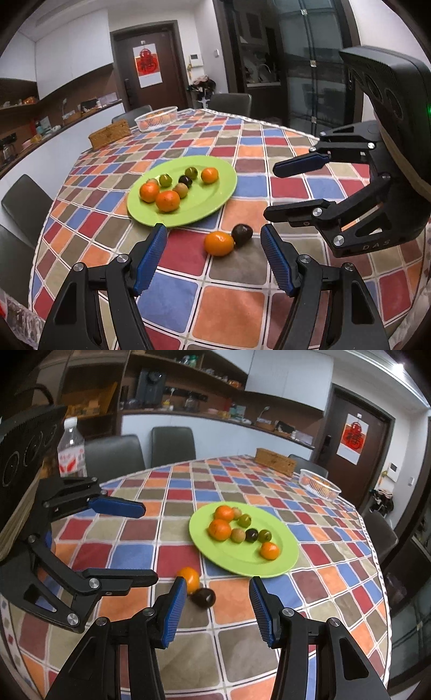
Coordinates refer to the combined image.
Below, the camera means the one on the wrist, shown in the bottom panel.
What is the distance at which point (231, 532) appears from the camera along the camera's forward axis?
293 millimetres

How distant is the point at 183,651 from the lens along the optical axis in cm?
15.0

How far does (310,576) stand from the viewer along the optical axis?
27.6 cm

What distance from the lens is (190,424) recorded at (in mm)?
1123

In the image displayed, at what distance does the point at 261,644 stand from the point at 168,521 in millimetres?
272

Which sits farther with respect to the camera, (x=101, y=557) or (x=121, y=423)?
(x=121, y=423)

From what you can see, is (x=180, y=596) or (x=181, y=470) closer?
(x=180, y=596)

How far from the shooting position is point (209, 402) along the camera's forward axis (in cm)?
157.6

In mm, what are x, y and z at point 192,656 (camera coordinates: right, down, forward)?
(-29, 134, 147)

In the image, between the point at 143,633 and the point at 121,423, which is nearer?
the point at 143,633

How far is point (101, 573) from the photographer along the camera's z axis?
8.7cm

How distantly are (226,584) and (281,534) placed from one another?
0.590ft

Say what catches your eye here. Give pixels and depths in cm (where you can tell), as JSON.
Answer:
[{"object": "dark plum", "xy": [204, 597], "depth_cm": 19.0}, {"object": "orange", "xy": [190, 577], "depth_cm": 20.4}, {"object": "water bottle", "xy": [70, 450]}, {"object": "green plate", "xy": [243, 562], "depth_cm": 25.9}, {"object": "white mesh basket", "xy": [319, 484]}, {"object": "wicker box", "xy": [275, 460], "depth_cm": 87.2}]

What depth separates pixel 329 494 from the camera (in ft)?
2.253

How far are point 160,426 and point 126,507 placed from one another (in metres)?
1.110

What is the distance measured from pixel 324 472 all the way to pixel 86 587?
1440mm

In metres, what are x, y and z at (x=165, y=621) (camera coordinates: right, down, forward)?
(-0.027, 0.044, 0.075)

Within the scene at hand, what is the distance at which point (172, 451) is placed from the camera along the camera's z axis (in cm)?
102.0
